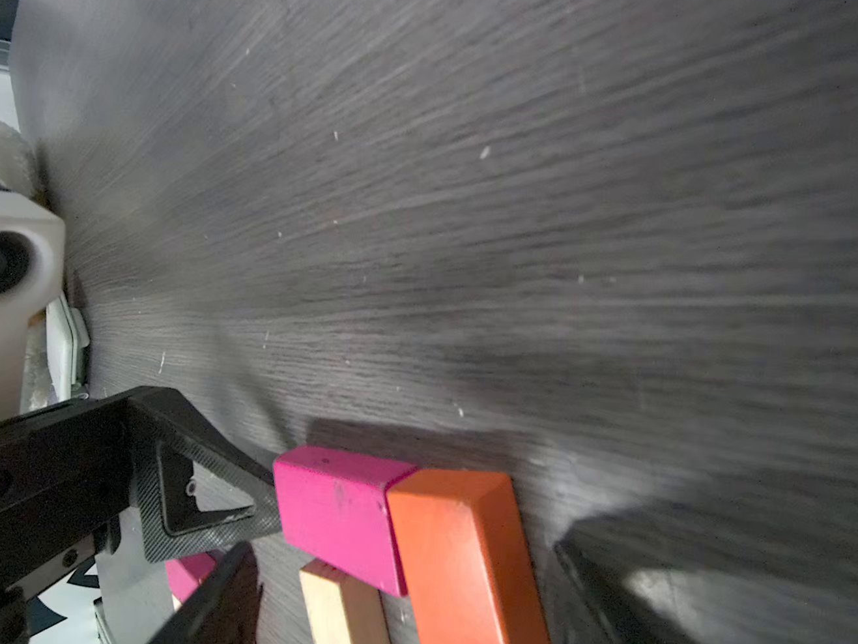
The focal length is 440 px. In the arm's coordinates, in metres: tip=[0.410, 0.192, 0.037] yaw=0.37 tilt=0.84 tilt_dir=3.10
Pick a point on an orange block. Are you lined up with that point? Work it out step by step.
Orange block: pixel (453, 511)
Going straight down, the gripper lands at: (436, 546)
Offset right in the picture ≈ 0.005 m
Offset up in the picture ≈ 0.010 m
Picture right, in the arm's axes = (cos(yaw), sin(yaw)) = (cos(0.37), sin(0.37)) = (0.932, 0.362)
Picture up, in the arm's axes = (-sin(yaw), cos(yaw)) = (-0.362, 0.932)
Move = offset right · picture right + offset up · picture up = 0.005 · (0.932, 0.362) + 0.010 · (-0.362, 0.932) = (0.001, 0.011) m
New position = tip + move = (0.410, 0.192) + (0.001, 0.011) = (0.411, 0.203) m
Distance to move = √(0.001² + 0.011²) = 0.011 m
Lined up (within 0.02 m)? 0.011 < 0.02, so yes
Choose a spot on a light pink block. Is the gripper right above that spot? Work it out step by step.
Light pink block: pixel (331, 483)
Going straight down, the gripper lands at: (436, 546)
Offset right in the picture ≈ -0.039 m
Offset up in the picture ≈ -0.001 m
Picture right, in the arm's axes = (cos(yaw), sin(yaw)) = (cos(0.37), sin(0.37)) = (0.932, 0.362)
Picture up, in the arm's axes = (-sin(yaw), cos(yaw)) = (-0.362, 0.932)
Move = offset right · picture right + offset up · picture up = -0.039 · (0.932, 0.362) + (-0.001) · (-0.362, 0.932) = (-0.036, -0.015) m
New position = tip + move = (0.410, 0.192) + (-0.036, -0.015) = (0.374, 0.177) m
Distance to move = √((-0.036)² + (-0.015)²) = 0.039 m
Lined up (within 0.02 m)? 0.039 ≥ 0.02, so no
